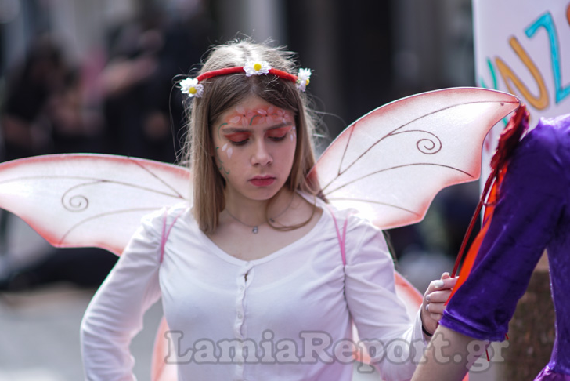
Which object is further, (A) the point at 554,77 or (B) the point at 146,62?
(B) the point at 146,62

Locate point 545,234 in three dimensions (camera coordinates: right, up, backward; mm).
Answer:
(534, -89, -3513)

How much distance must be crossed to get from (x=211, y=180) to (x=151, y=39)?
11.3m

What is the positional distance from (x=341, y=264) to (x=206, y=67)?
0.70 meters

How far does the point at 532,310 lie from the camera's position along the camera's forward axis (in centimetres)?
516

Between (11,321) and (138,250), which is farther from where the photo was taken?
(11,321)

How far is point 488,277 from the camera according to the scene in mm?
3586

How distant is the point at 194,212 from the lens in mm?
4653

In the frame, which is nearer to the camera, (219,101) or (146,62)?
(219,101)

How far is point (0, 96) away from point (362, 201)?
31.1 meters

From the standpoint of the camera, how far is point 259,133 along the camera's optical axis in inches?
173

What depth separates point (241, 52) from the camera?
15.4ft

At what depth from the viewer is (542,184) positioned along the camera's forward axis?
11.4 feet

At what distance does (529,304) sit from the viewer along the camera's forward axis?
5.16m

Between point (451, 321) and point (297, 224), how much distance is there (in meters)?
0.99

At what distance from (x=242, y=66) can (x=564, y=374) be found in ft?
4.26

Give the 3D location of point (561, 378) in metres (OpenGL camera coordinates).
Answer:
(0.60, -0.41, -3.73)

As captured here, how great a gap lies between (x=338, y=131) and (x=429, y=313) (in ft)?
56.8

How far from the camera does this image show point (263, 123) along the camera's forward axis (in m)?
4.39

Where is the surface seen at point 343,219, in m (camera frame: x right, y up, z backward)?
(0.16, -0.08, -4.56)

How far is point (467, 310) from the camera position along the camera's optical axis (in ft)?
11.9
